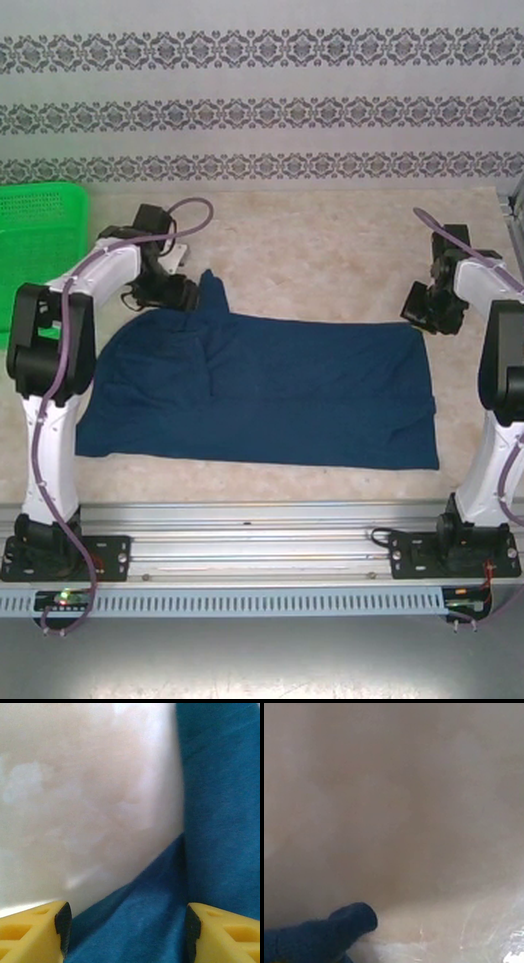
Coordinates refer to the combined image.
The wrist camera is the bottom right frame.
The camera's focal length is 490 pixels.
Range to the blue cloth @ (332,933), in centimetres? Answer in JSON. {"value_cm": 9.8}
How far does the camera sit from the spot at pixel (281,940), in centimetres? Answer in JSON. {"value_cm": 9.7}
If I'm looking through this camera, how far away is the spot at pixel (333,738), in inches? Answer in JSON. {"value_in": 3.8}
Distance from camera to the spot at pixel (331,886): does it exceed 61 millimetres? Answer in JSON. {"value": true}
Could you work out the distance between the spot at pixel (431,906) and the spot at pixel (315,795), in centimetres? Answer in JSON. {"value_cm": 3.5}
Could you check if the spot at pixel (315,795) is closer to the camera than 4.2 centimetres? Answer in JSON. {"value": false}
